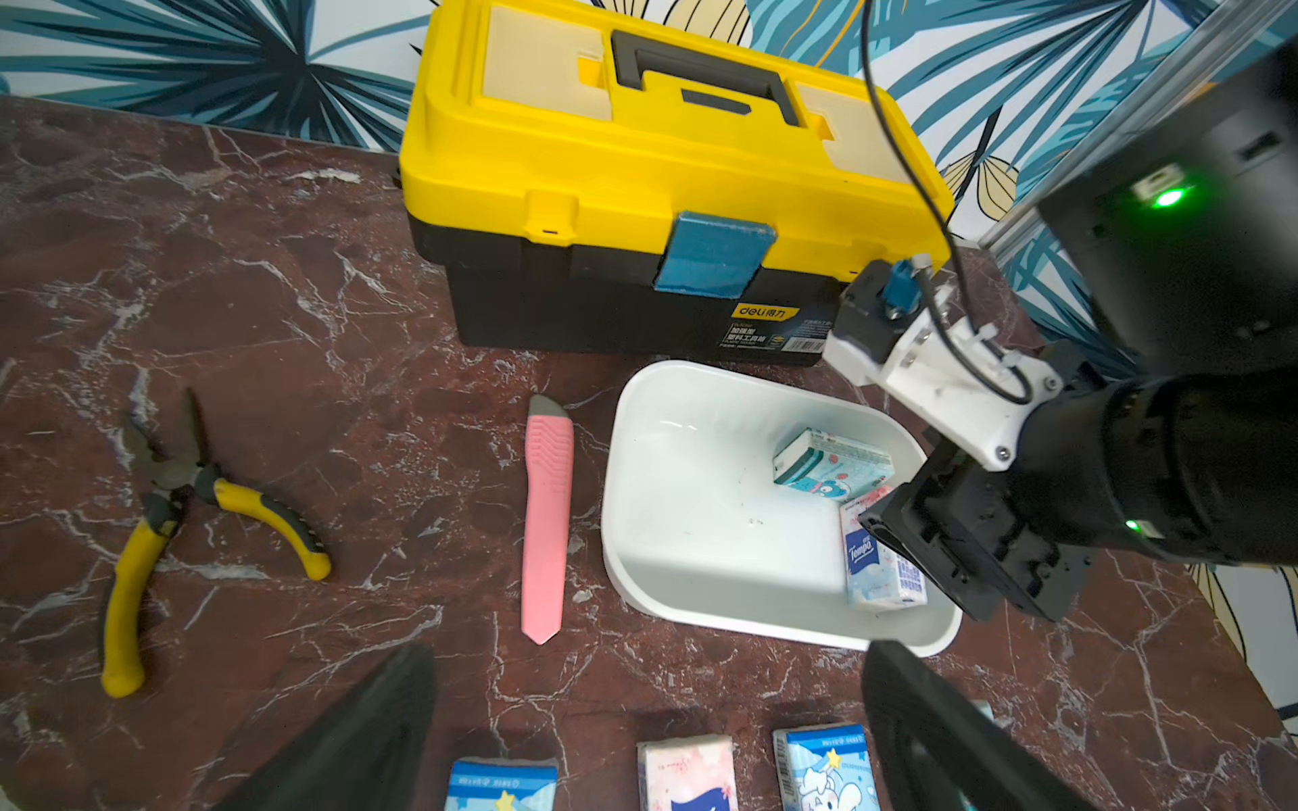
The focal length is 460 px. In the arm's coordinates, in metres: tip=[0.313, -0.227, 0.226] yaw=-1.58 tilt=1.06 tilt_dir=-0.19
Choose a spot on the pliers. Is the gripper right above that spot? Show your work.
Pliers: pixel (182, 471)
Spot straight below the gripper: (538, 691)
Gap right in the image ≈ -0.219 m
Gap up in the image ≈ 0.103 m
Image right, in the arm's axes = (cos(yaw), sin(yaw)) = (cos(-1.58), sin(-1.58)) = (-0.009, -1.000)
Image up, in the arm's axes = (-sin(yaw), cos(yaw)) = (1.000, -0.009)
Move = gap right * image right + gap up * image up = -0.219 * (-0.009, -1.000) + 0.103 * (1.000, -0.009) = (0.105, 0.218) m
New position = tip + move = (0.313, -0.227) + (0.105, 0.218) = (0.418, -0.009) m
Distance to move = sqrt(0.105^2 + 0.218^2) = 0.242 m
Lined up (within 0.02 m)? 0.242 >= 0.02, so no
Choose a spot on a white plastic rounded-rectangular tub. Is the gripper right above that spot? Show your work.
White plastic rounded-rectangular tub: pixel (723, 547)
Spot straight below the gripper: (538, 691)
Gap right in the image ≈ 0.123 m
Gap up in the image ≈ 0.087 m
Image right, in the arm's axes = (cos(yaw), sin(yaw)) = (cos(-1.58), sin(-1.58)) = (-0.009, -1.000)
Image up, in the arm's axes = (-sin(yaw), cos(yaw)) = (1.000, -0.009)
Move = gap right * image right + gap up * image up = 0.123 * (-0.009, -1.000) + 0.087 * (1.000, -0.009) = (0.086, -0.124) m
New position = tip + move = (0.313, -0.227) + (0.086, -0.124) = (0.399, -0.351) m
Distance to move = sqrt(0.086^2 + (-0.124)^2) = 0.151 m
Lined up (within 0.02 m)? 0.151 >= 0.02, so no
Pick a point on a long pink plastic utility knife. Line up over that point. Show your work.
Long pink plastic utility knife: pixel (547, 420)
Spot straight below the gripper: (538, 691)
Gap right in the image ≈ -0.015 m
Gap up in the image ≈ 0.161 m
Image right, in the arm's axes = (cos(yaw), sin(yaw)) = (cos(-1.58), sin(-1.58)) = (-0.009, -1.000)
Image up, in the arm's axes = (-sin(yaw), cos(yaw)) = (1.000, -0.009)
Move = gap right * image right + gap up * image up = -0.015 * (-0.009, -1.000) + 0.161 * (1.000, -0.009) = (0.161, 0.014) m
New position = tip + move = (0.313, -0.227) + (0.161, 0.014) = (0.474, -0.213) m
Distance to move = sqrt(0.161^2 + 0.014^2) = 0.162 m
Lined up to begin with (within 0.02 m)? 0.162 >= 0.02, so no
